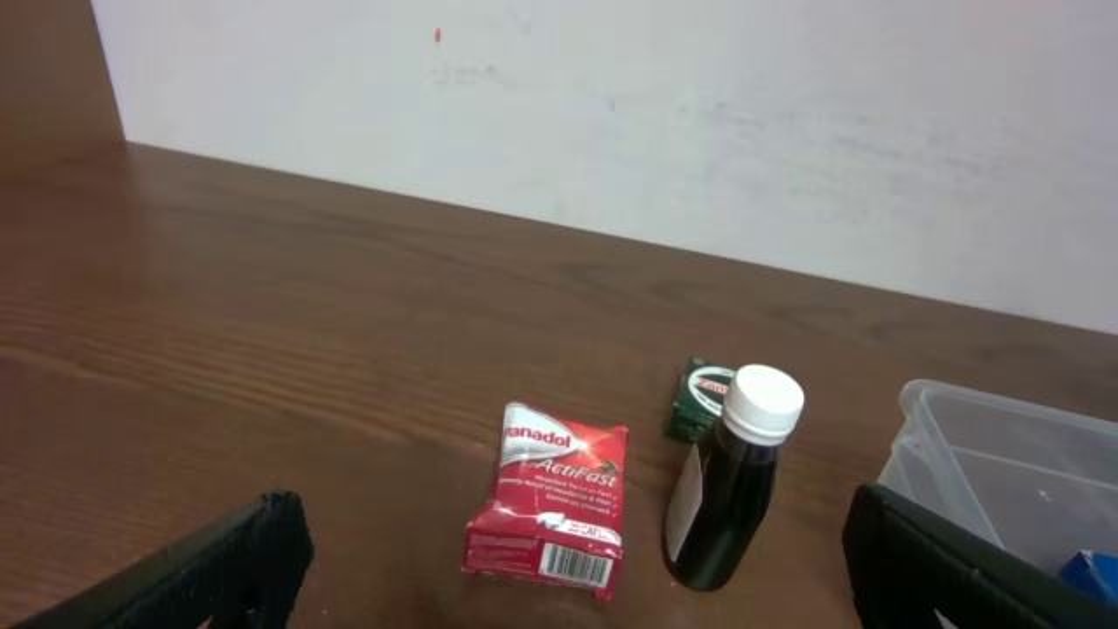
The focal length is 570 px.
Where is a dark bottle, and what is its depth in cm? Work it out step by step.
Position in the image: (724, 488)
Endpoints: (687, 461), (771, 493)
Apparent size = sqrt((771 - 687)**2 + (493 - 461)**2) = 90 px
Real size ~ 3.9 cm
Distance from the camera = focal length * real size / apparent size = 570 * 3.9 / 90 = 24.7 cm
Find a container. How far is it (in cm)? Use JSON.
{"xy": [1003, 462], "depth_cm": 28.7}
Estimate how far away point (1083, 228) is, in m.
0.552
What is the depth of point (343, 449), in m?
0.314
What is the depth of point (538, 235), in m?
0.597
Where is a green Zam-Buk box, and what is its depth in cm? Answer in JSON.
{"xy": [704, 383], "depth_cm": 37.3}
